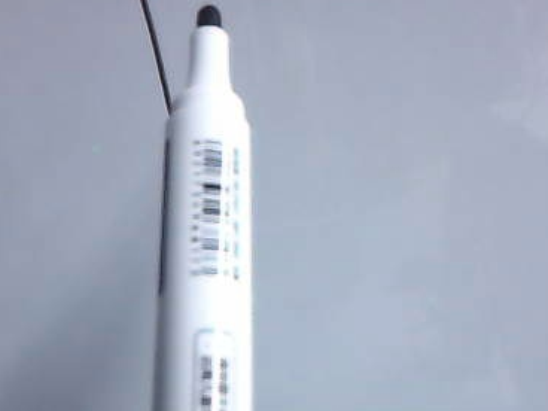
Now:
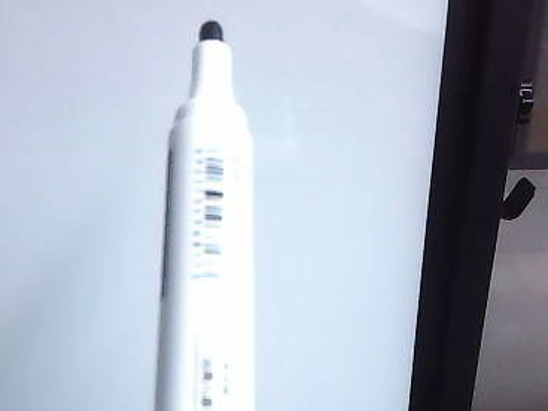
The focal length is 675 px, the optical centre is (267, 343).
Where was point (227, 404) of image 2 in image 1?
moved
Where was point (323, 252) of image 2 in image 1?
out of view
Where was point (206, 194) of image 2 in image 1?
moved
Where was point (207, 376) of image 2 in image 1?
moved
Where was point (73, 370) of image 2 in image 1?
out of view
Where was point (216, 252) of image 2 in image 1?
moved
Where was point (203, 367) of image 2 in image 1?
moved
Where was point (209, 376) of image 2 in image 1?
moved
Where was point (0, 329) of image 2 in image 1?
out of view
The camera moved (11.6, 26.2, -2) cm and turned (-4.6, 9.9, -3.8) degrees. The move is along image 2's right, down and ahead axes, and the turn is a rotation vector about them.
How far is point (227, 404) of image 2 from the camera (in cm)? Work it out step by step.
In image 1: it moved, so can't triangulate
Estimated depth: about 9.1 cm
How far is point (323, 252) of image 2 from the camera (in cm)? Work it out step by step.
In image 1: out of view, so can't triangulate
Estimated depth: about 39.7 cm
